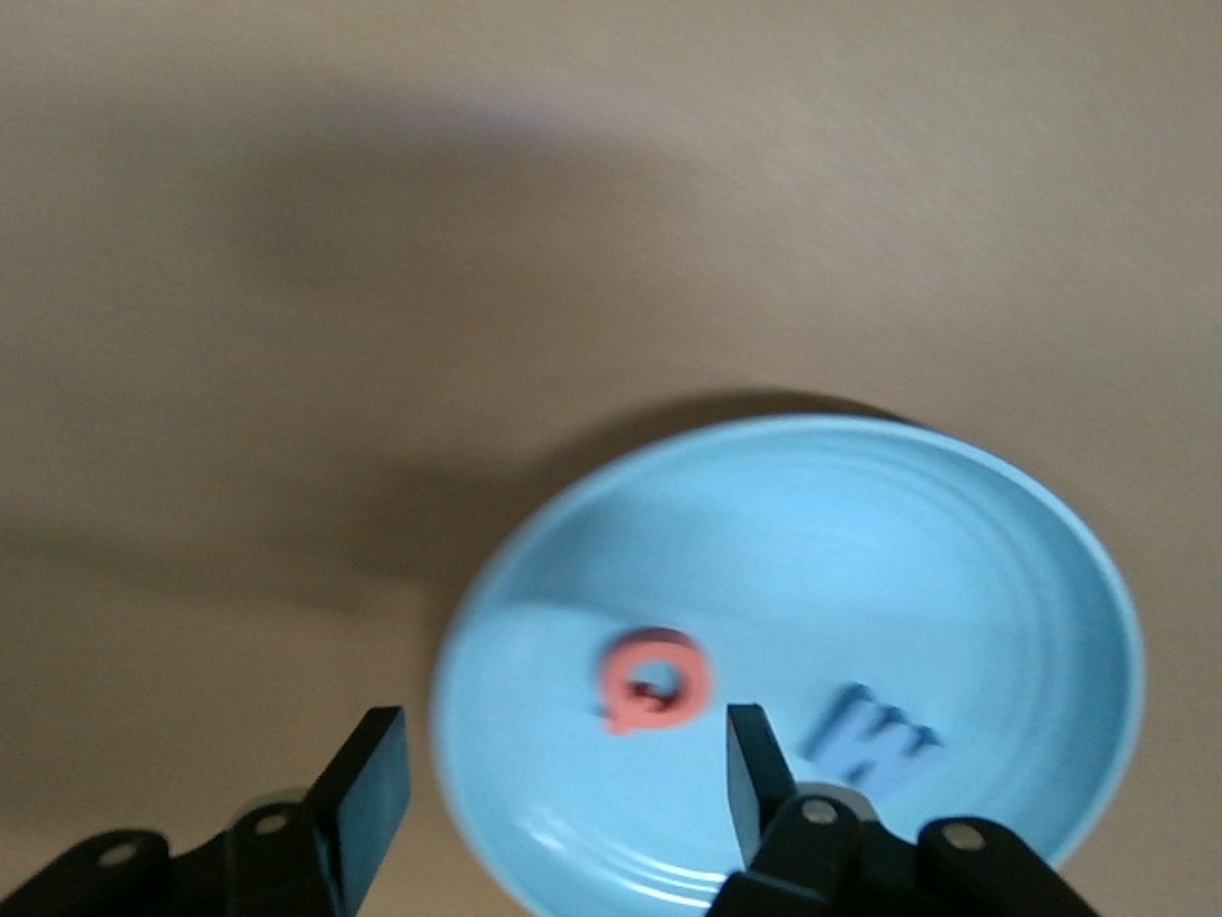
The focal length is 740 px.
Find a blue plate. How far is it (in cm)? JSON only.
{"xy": [854, 568], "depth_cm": 20.9}
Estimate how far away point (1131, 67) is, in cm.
17.0
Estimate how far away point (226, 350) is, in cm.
19.1
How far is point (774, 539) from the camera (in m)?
0.205
